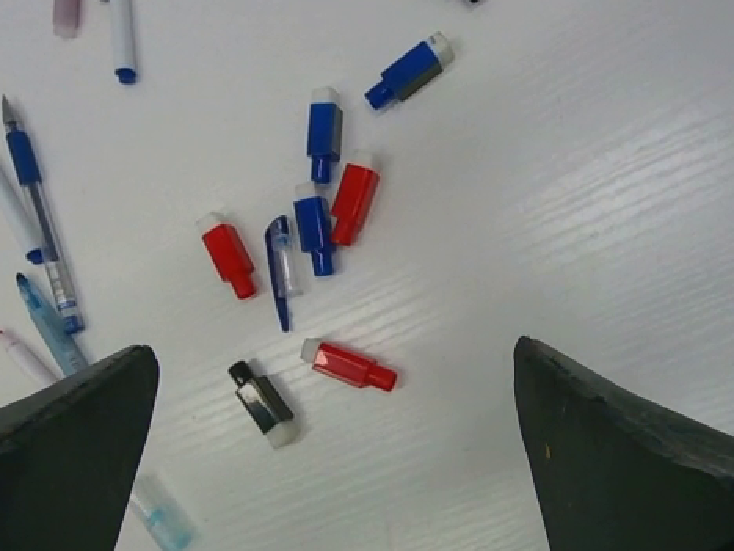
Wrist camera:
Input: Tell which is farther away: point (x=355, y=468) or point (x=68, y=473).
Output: point (x=355, y=468)
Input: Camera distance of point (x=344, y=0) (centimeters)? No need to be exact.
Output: about 28 centimetres
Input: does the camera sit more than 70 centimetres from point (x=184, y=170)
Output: no
